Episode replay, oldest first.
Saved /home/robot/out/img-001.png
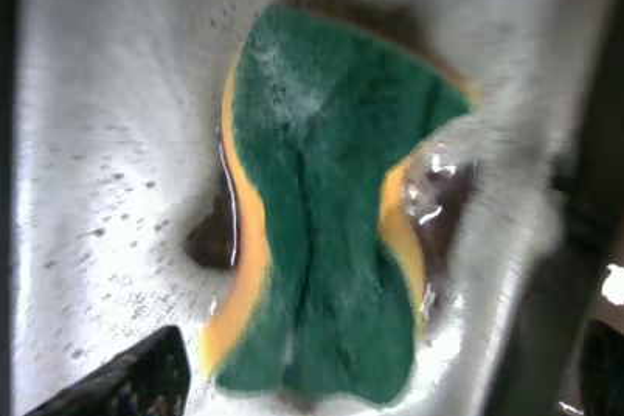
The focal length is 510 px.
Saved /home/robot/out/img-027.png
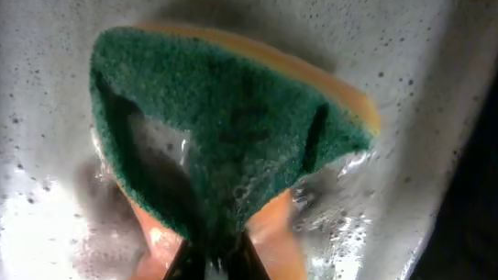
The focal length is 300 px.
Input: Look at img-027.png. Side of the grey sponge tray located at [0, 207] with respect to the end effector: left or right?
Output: Left.
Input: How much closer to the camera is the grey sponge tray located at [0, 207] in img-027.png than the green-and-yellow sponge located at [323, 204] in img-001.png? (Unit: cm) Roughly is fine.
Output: 4 cm.
